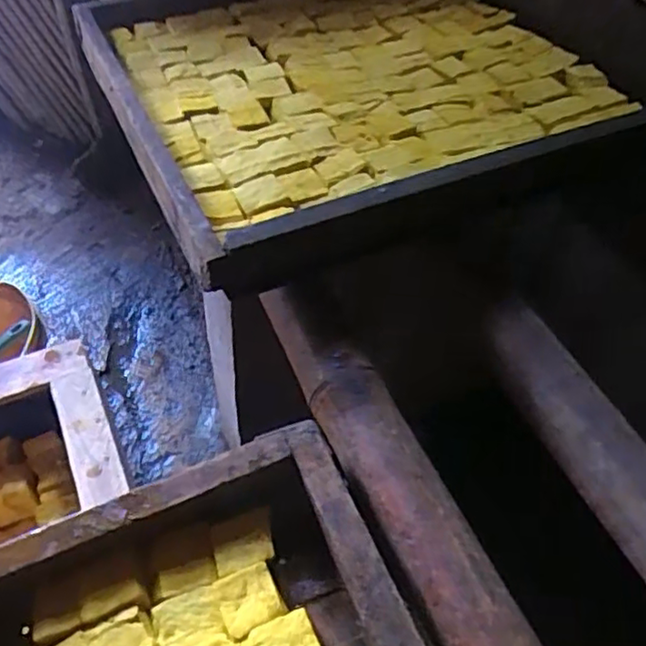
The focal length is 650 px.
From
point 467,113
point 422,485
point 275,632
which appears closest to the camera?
point 275,632

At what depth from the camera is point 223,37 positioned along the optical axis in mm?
818

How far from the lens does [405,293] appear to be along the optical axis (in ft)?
2.202

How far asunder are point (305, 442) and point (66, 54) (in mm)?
1154

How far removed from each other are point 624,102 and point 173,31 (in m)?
0.572

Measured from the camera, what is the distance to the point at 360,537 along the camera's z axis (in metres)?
0.446

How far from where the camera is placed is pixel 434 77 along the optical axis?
2.653 ft

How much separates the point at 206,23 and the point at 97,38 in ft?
0.491

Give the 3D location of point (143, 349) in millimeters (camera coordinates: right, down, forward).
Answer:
(-359, 52, 1292)

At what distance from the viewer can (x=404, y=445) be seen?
1.638 ft

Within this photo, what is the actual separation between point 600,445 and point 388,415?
0.581 feet

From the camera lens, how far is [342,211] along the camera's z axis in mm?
576

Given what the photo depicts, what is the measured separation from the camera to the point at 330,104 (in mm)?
723

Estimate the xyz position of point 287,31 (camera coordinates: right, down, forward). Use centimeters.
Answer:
(-4.8, -39.2, 86.1)

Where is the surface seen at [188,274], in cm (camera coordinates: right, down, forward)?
(-28.5, -10.2, 136.8)

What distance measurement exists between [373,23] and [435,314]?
44.7 centimetres

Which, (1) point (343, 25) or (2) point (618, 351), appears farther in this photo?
(1) point (343, 25)

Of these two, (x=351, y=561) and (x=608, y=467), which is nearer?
(x=351, y=561)

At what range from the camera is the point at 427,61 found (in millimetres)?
824

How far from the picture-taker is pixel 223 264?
529 millimetres

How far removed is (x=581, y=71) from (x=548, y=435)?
0.512 meters

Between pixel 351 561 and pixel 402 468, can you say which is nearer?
pixel 351 561

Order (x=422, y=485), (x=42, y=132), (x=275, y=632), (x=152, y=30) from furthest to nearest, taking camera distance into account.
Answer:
(x=42, y=132)
(x=152, y=30)
(x=422, y=485)
(x=275, y=632)
